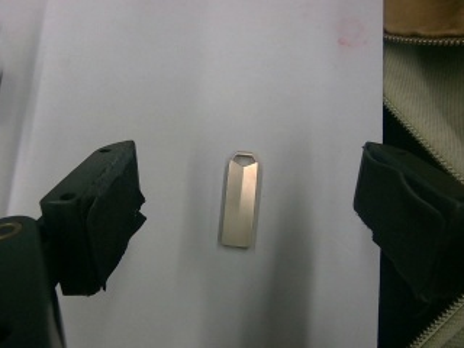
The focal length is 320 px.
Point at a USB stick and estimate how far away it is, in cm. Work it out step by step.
Position in the image: (241, 200)
Edge pixels: (236, 247), (244, 152)
Size in pixels = √((244 - 236)² + (247 - 152)²) = 95 px
Physical size ≈ 3.9 cm
Depth = focal length × physical size / size in pixels = 320 × 3.9 / 95 = 13.1 cm
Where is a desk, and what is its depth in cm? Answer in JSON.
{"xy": [209, 87], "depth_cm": 13.7}
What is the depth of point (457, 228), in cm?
6.7
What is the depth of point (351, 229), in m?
0.13
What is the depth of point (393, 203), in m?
0.08
